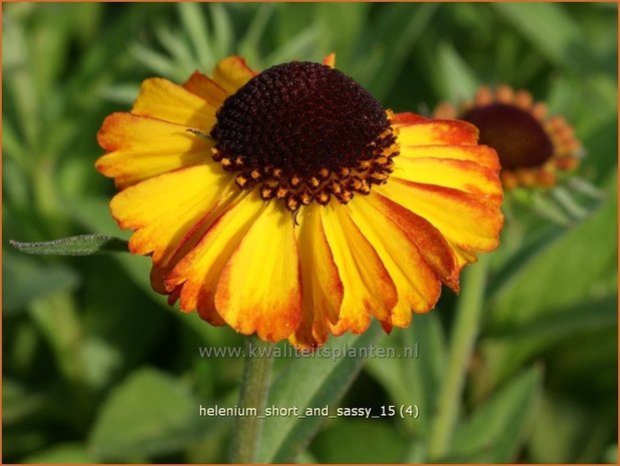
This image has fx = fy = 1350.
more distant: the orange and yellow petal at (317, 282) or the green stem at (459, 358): the green stem
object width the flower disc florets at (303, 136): 2 cm
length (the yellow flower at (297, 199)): 5 cm
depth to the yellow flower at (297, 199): 16 cm
